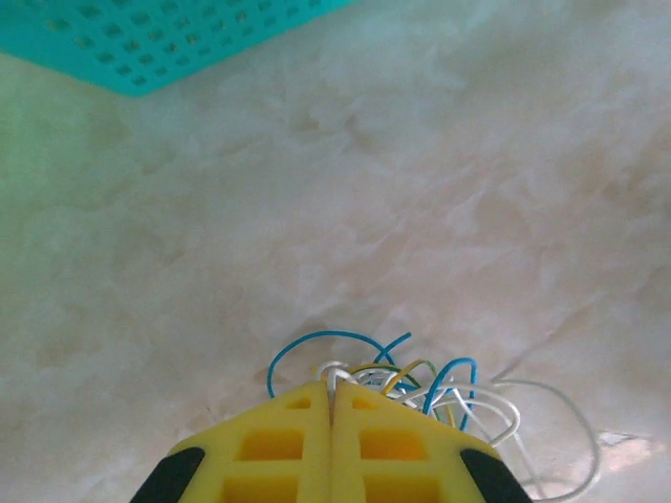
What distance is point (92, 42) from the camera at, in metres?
Depth: 0.141 m.
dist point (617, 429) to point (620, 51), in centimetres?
Straight line: 16.2 cm.
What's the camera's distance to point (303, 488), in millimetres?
Roughly 55 mm.
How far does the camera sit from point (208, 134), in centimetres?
Estimated at 19.7 cm.
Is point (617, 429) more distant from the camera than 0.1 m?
yes
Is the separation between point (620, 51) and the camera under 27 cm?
yes
